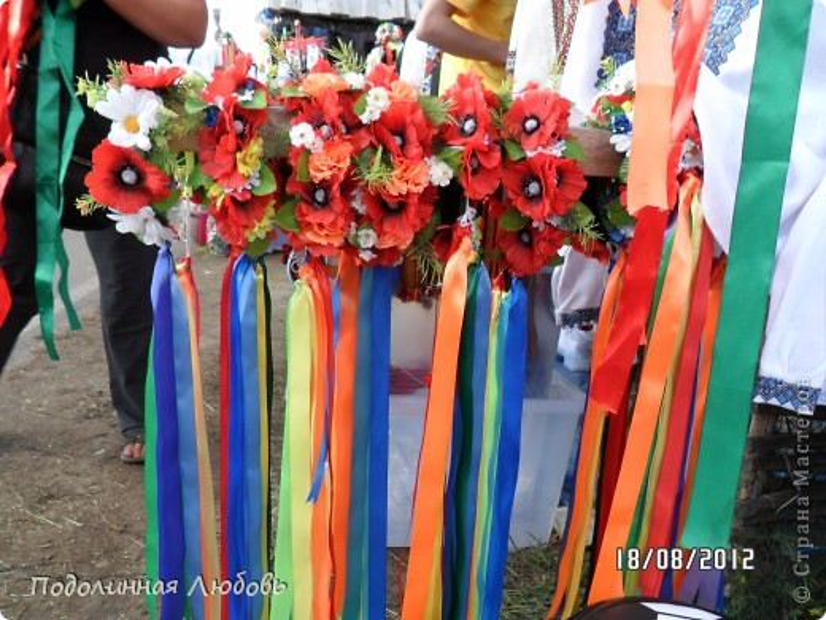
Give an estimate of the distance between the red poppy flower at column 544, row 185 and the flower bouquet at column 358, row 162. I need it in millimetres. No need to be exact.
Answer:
181
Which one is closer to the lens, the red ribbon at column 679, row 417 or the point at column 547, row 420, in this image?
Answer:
red ribbon at column 679, row 417
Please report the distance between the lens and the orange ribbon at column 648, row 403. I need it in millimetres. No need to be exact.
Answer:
1179
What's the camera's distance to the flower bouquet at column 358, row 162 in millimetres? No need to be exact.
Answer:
1154
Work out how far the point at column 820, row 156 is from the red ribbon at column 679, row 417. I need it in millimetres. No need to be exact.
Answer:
287
